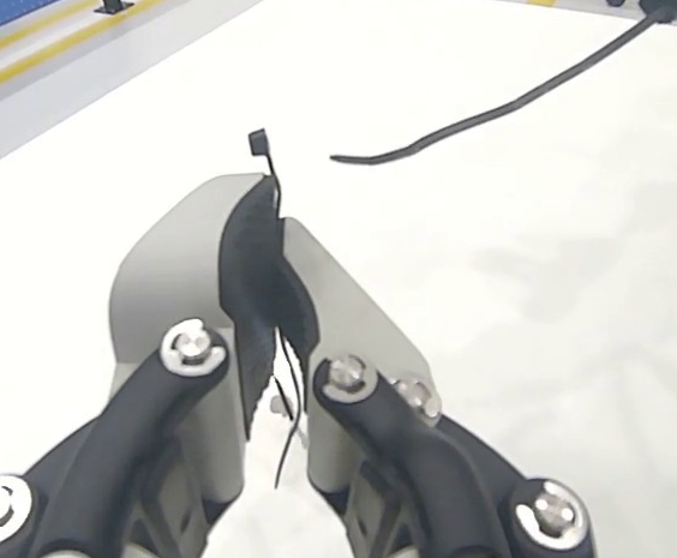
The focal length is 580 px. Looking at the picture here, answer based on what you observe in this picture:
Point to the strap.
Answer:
[507,107]

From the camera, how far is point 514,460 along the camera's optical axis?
284 millimetres

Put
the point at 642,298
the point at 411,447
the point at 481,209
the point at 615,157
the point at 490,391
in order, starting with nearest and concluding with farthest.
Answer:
the point at 411,447 → the point at 490,391 → the point at 642,298 → the point at 481,209 → the point at 615,157

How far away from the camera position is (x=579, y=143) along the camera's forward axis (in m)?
0.456

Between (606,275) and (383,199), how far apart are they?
0.485 feet

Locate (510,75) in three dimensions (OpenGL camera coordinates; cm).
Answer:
(15.9, 18.8, -53.6)

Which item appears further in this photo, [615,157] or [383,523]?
[615,157]

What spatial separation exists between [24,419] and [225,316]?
0.254 meters

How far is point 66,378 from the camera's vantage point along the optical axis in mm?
315

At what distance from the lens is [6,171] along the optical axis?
451 millimetres

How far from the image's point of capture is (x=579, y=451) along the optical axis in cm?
28.6

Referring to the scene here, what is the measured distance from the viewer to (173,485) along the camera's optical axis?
8.5 centimetres

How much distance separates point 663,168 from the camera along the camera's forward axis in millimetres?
428

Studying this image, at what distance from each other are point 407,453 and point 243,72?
0.543 m

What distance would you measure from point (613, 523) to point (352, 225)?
8.78 inches

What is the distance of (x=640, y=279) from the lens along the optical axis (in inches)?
14.11

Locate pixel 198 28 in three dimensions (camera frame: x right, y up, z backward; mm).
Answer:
(-547, 998, -2154)

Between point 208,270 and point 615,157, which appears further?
point 615,157
